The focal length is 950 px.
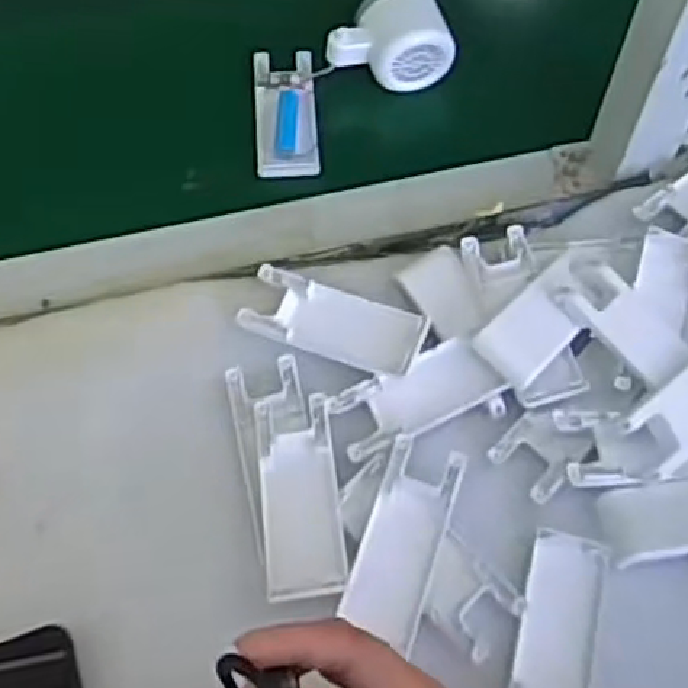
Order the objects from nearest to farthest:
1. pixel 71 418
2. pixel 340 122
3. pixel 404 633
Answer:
pixel 404 633
pixel 71 418
pixel 340 122

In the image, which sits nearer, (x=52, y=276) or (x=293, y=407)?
(x=293, y=407)

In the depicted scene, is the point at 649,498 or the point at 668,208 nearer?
the point at 649,498

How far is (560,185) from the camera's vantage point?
61.0 centimetres

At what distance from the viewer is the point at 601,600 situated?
1.601 feet

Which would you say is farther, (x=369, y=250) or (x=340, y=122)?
(x=340, y=122)

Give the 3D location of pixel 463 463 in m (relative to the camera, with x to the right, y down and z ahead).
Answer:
(0.063, 0.060, 0.503)

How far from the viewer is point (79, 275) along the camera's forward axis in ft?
1.922

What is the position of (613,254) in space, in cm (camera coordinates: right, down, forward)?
(16.2, -5.4, 56.0)

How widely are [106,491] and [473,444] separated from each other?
0.192 m

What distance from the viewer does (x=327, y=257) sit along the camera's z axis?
58.0 cm

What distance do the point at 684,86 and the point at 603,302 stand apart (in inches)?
5.24

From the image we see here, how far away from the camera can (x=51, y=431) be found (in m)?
0.527

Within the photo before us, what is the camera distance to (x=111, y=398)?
533mm

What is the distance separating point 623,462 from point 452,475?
0.091 metres

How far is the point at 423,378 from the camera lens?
1.715 ft

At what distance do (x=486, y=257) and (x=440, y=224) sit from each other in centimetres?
4.3

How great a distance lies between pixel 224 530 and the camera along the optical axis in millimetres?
508

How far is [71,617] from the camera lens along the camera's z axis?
0.489 m

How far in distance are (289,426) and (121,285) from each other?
0.143m

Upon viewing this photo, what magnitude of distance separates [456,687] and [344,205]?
27.6 cm

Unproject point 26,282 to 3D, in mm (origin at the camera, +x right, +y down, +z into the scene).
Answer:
(-189, -39, 582)

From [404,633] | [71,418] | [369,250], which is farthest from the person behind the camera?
[369,250]
